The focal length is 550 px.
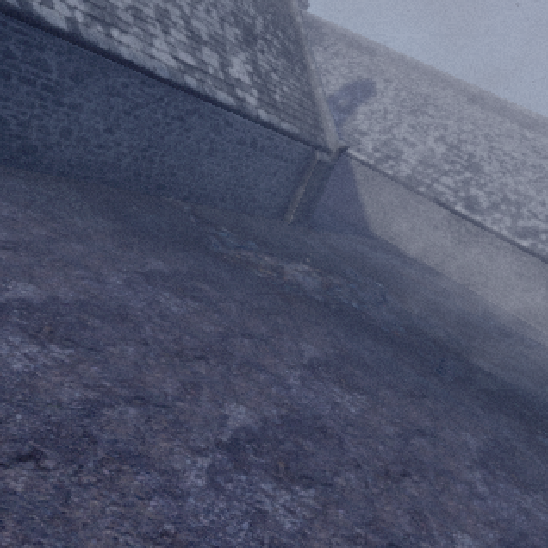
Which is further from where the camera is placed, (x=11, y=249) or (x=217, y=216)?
(x=217, y=216)

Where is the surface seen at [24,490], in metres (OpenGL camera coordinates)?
(-2.03, -1.80, -4.51)

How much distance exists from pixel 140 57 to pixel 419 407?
389 inches

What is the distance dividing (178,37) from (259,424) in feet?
37.8

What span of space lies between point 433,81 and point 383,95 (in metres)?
3.34

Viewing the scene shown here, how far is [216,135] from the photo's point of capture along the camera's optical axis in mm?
16599

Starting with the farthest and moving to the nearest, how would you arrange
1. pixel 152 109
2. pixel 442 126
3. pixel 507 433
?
pixel 442 126, pixel 152 109, pixel 507 433

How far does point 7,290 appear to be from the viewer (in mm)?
7605

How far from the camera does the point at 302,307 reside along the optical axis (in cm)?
1224

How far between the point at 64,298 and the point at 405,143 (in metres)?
25.4

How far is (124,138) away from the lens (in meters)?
14.4

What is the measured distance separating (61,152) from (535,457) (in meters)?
11.9

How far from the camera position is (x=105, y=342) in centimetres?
735

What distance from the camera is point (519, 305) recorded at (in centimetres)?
2495

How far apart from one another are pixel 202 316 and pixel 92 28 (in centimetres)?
695

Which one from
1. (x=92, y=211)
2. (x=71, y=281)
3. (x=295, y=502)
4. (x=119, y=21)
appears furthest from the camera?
(x=119, y=21)

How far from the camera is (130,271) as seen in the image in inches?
393

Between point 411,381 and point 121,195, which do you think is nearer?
point 411,381

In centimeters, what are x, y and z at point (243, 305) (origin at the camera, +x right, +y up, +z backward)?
(-54, -68, -1077)

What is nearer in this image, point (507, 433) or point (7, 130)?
point (507, 433)

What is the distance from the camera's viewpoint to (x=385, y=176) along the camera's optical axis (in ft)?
95.7

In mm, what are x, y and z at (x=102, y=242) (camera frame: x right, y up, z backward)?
(-3090, 477, -10777)

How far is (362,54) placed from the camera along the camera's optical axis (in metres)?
36.2
